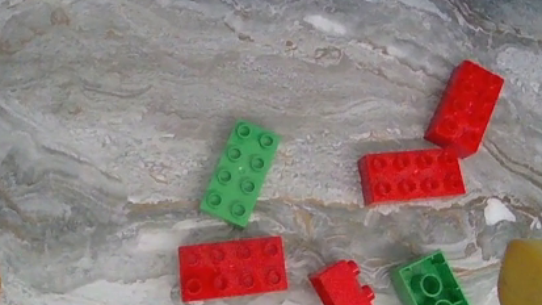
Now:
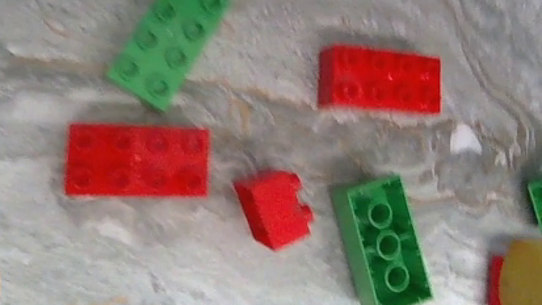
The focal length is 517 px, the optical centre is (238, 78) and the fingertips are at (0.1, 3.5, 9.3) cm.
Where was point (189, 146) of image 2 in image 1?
[267, 251]
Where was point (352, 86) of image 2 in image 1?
[386, 183]
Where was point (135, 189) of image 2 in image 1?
[233, 291]
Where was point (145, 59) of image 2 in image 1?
[225, 191]
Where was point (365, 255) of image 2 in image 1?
out of view
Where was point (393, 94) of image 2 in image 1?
[421, 184]
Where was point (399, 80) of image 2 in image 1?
[425, 172]
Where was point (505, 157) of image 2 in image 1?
[539, 221]
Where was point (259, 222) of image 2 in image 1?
out of view
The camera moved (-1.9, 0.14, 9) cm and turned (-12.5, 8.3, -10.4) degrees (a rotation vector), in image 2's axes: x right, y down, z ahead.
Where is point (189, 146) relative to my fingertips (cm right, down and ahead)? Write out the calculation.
In image 1: (267, 251)
Lens distortion: small
Without the rotation = (267, 251) rotated by (12.5, -8.3, 10.4) degrees = (172, 129)
Shift in x = 172 − 189 = -17 px
Pixels from centre = 172 − 238 = -66 px
Depth = (focal length × move right − pixels from centre × move ahead) / shift = (517 × (-1.9) − (-66) × 9) / (-17) = (-982.3 − (-594)) / (-17) = -388.3 / (-17) = 22.8 cm
Right of the camera = (x − centre x) × depth / focal length = (189 − 238) × 22.8 / 517 = -2.2 cm
Down from the camera = (y − centre y) × depth / focal length = (146 − 78) × 22.8 / 517 = 3.0 cm
Offset = (right, down, depth) − fingertips = (-2.2, 3.0, 22.8) − (0.1, 3.5, 9.3) = (-2.3, -0.5, 13.5) cm
Between the fingers? no
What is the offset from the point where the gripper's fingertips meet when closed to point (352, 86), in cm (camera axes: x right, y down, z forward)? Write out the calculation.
In image 1: (386, 183)
Lens distortion: small
Without the rotation = (386, 183) rotated by (12.5, -8.3, 10.4) degrees = (295, 85)
Shift in x = 295 − 352 = -57 px
Pixels from centre = 295 − 238 = 57 px
Depth = (focal length × move right − pixels from centre × move ahead) / shift = (517 × (-1.9) − 57 × 9) / (-57) = (-982.3 − 513) / (-57) = -1495.3 / (-57) = 26.2 cm
Right of the camera = (x − centre x) × depth / focal length = (352 − 238) × 26.2 / 517 = 5.8 cm
Down from the camera = (y − centre y) × depth / focal length = (86 − 78) × 26.2 / 517 = 0.4 cm
Offset = (right, down, depth) − fingertips = (5.8, 0.4, 26.2) − (0.1, 3.5, 9.3) = (5.7, -3.1, 16.9) cm
Between the fingers? no
